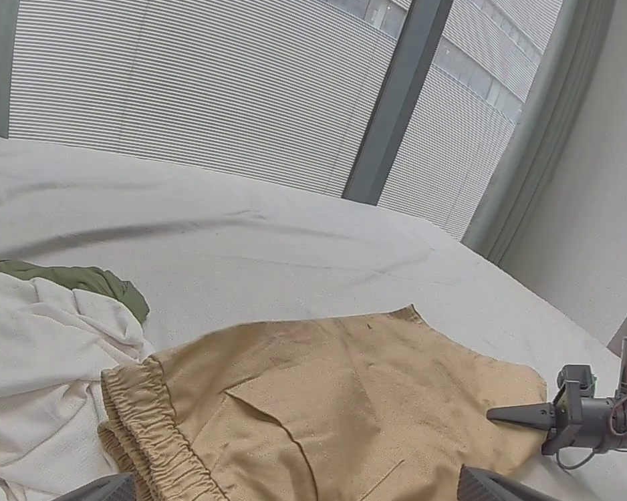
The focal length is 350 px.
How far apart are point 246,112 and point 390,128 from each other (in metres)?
0.579

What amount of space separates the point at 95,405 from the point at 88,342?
0.054 m

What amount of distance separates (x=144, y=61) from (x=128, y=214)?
0.752 m

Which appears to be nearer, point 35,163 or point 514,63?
point 35,163

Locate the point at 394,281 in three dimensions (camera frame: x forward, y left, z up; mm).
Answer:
(656, -155, -58)

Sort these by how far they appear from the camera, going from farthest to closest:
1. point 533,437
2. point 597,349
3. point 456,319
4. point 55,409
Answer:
point 597,349 → point 456,319 → point 533,437 → point 55,409

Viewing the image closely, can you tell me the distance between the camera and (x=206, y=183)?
0.866 meters

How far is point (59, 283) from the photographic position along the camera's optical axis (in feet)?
0.879

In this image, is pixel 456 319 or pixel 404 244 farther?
pixel 404 244

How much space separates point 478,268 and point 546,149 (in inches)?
44.68

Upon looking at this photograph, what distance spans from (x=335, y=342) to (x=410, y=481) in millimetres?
165

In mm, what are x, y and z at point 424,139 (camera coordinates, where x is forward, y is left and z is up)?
(1495, -492, 499)

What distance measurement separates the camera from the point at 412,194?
159.8cm

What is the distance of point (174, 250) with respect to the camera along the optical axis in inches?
18.19

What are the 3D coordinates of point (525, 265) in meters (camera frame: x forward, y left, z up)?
(1.849, -1.230, -0.057)

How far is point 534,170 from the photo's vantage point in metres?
1.709

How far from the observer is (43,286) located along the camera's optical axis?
9.78 inches

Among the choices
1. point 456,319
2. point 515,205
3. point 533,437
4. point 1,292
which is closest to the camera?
point 1,292

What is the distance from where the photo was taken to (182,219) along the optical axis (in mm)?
553

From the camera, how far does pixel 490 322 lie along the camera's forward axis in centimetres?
65.3

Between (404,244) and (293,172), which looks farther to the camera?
(293,172)

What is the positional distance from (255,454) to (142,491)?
0.067 metres

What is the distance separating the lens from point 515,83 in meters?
1.570
